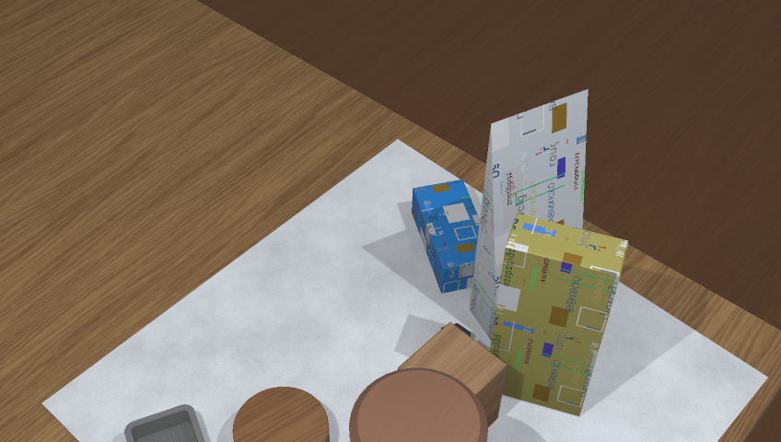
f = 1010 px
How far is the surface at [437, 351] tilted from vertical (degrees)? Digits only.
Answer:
90
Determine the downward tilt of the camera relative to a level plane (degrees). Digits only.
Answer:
48
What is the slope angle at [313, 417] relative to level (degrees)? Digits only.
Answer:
0
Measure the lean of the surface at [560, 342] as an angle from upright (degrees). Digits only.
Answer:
0
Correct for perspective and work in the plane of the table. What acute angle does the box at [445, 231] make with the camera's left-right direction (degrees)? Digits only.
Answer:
76
